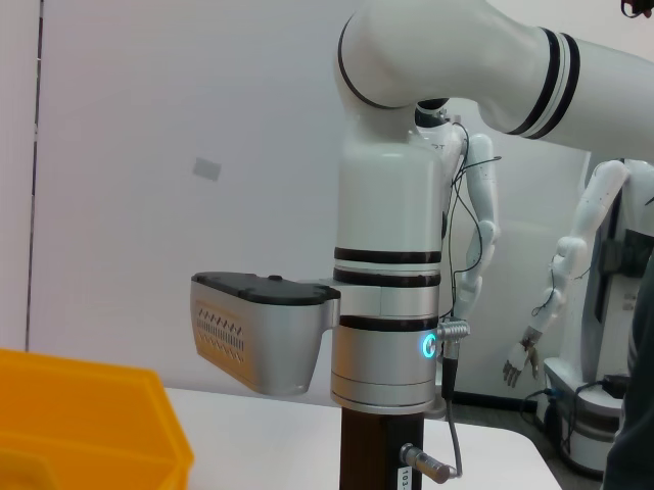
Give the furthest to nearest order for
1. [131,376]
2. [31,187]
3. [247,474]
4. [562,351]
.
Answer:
[562,351], [31,187], [247,474], [131,376]

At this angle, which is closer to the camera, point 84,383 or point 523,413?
point 84,383

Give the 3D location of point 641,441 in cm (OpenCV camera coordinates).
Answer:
(73.2, 44.4, 143.5)

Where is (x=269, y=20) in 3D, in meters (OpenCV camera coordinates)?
(-0.056, -0.249, 0.685)

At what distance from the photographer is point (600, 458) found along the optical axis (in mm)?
2289

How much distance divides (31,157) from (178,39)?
211 millimetres

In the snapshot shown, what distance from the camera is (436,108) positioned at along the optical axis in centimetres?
221.2

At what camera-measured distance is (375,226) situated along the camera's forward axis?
370mm

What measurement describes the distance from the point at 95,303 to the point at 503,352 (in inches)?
91.67

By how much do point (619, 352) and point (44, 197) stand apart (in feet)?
7.550

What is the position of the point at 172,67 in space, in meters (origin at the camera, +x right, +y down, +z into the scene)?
(-0.164, -0.199, 0.693)

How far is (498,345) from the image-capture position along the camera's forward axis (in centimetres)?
276.4

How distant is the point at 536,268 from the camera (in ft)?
8.863

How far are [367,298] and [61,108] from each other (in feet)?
1.619

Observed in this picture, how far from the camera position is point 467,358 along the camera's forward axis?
279.5 centimetres

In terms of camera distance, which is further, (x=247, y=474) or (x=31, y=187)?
(x=31, y=187)

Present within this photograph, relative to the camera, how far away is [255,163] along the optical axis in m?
0.708

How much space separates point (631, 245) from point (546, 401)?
2.494 ft

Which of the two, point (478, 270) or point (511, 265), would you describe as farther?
point (511, 265)

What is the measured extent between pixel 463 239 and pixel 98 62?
2.111 metres

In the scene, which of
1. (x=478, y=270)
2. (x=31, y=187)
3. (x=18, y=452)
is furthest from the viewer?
(x=478, y=270)

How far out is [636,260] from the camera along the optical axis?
7.493 ft

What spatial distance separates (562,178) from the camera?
2.641 m
